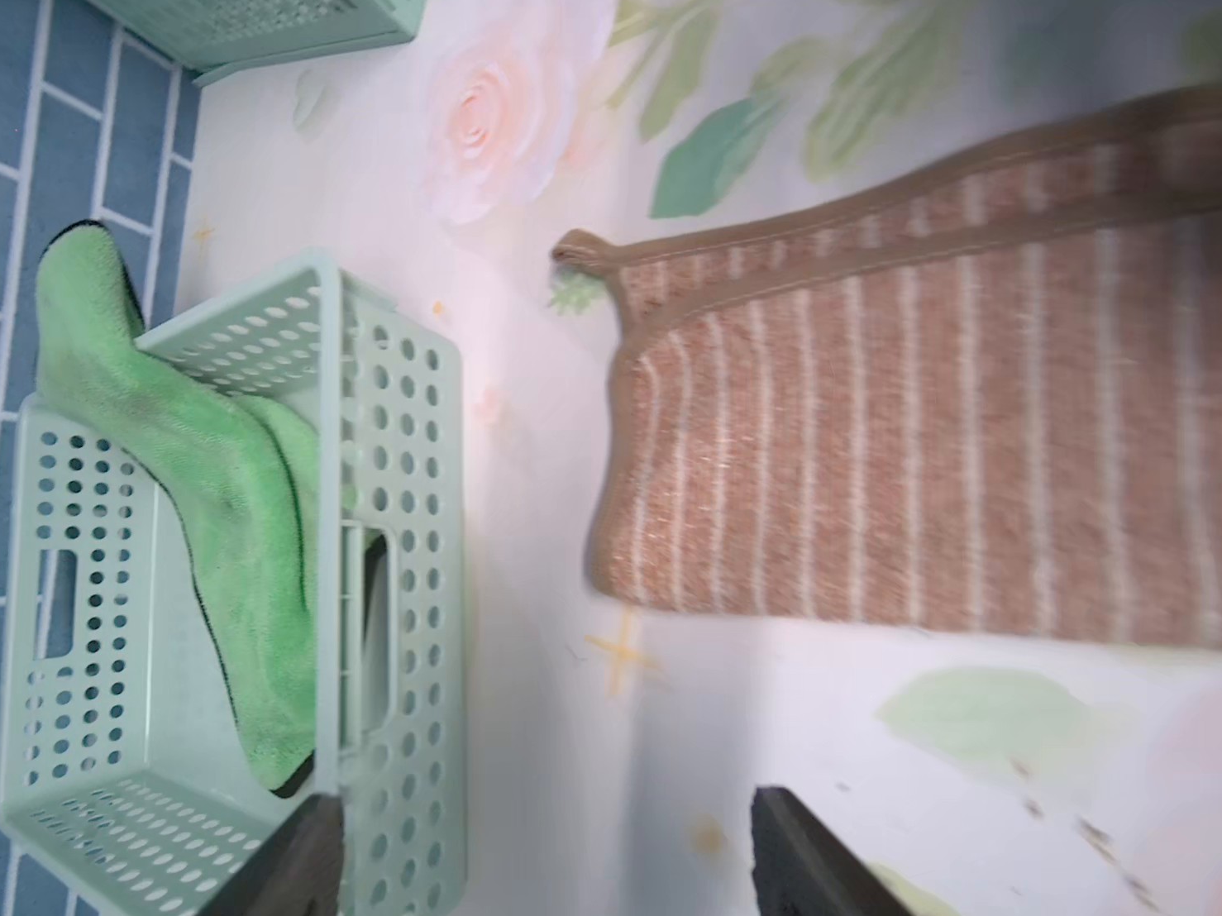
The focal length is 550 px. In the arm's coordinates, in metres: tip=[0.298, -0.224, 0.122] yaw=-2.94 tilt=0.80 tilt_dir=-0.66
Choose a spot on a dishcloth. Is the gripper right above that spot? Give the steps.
Dishcloth: at (975, 433)
Spot straight below the gripper: (737, 661)
Error right in the image ≈ 0.069 m
Error up in the image ≈ 0.067 m
Image right, in the arm's axes = (cos(yaw), sin(yaw)) = (cos(-2.94), sin(-2.94)) = (-0.980, -0.200)
Image up, in the arm's axes = (-sin(yaw), cos(yaw)) = (0.200, -0.980)
Move = error right · image right + error up · image up = 0.069 · (-0.980, -0.200) + 0.067 · (0.200, -0.980) = (-0.054, -0.079) m
New position = tip + move = (0.298, -0.224) + (-0.054, -0.079) = (0.244, -0.303) m
Distance to move = √((-0.054)² + (-0.079)²) = 0.096 m
Lined up (within 0.02 m)? 0.096 ≥ 0.02, so no
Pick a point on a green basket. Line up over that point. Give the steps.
Green basket: at (405, 486)
Spot straight below the gripper: (737, 661)
Error right in the image ≈ -0.115 m
Error up in the image ≈ 0.057 m
Image right, in the arm's axes = (cos(yaw), sin(yaw)) = (cos(-2.94), sin(-2.94)) = (-0.980, -0.200)
Image up, in the arm's axes = (-sin(yaw), cos(yaw)) = (0.200, -0.980)
Move = error right · image right + error up · image up = -0.115 · (-0.980, -0.200) + 0.057 · (0.200, -0.980) = (0.124, -0.033) m
New position = tip + move = (0.298, -0.224) + (0.124, -0.033) = (0.422, -0.257) m
Distance to move = √(0.124² + (-0.033)²) = 0.128 m
Lined up before the move (within 0.02 m)? 0.128 ≥ 0.02, so no
